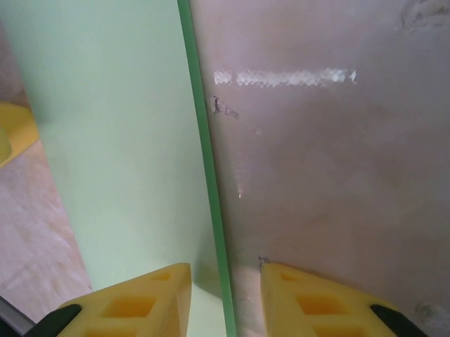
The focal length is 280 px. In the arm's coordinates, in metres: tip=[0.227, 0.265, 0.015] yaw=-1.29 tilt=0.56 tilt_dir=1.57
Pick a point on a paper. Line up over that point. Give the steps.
Paper: at (119, 140)
Where the gripper would land: (236, 265)
Error right in the image ≈ -0.046 m
Error up in the image ≈ 0.041 m
Image right, in the arm's axes = (cos(yaw), sin(yaw)) = (cos(-1.29), sin(-1.29)) = (0.277, -0.961)
Image up, in the arm's axes = (-sin(yaw), cos(yaw)) = (0.961, 0.277)
Move = error right * image right + error up * image up = -0.046 * (0.277, -0.961) + 0.041 * (0.961, 0.277) = (0.027, 0.056) m
Goal = tip + move = (0.227, 0.265) + (0.027, 0.056) = (0.254, 0.321) m
Length of the move = sqrt(0.027^2 + 0.056^2) = 0.062 m
Lined up before moving (within 0.02 m)? 0.062 >= 0.02, so no
